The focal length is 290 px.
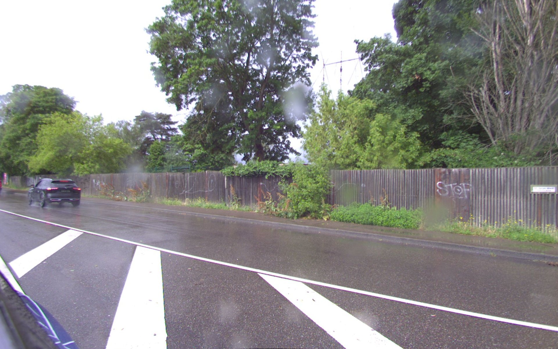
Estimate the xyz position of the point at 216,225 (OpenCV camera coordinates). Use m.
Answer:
(-3.31, 2.86, 16.36)

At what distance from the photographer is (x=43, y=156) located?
27390mm

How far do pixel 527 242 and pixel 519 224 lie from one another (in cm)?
73

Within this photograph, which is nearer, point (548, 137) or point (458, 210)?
point (458, 210)

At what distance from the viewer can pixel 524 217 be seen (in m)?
8.58

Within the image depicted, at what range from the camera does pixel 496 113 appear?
9.87 m

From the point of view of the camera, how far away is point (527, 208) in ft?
28.0

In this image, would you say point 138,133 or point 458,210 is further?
point 138,133

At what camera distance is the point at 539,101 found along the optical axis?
9.21 meters

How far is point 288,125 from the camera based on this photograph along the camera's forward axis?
81.8ft

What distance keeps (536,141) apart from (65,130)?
108ft

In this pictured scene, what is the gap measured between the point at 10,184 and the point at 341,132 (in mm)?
65470

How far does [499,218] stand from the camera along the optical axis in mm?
8934

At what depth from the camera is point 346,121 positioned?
1408cm

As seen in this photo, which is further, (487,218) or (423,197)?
(423,197)

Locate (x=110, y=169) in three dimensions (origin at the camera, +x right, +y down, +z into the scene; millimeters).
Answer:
(-18912, -466, 33281)

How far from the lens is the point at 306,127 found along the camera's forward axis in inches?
654

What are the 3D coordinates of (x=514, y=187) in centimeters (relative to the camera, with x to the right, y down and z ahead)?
(724, 40, 876)

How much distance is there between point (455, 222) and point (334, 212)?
4.06 meters

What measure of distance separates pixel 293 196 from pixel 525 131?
8.07m

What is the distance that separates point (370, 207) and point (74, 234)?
9743 mm

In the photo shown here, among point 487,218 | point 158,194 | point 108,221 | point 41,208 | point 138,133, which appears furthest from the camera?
point 138,133

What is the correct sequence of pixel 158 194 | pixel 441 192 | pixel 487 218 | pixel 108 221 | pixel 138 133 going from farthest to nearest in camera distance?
pixel 138 133, pixel 158 194, pixel 108 221, pixel 441 192, pixel 487 218
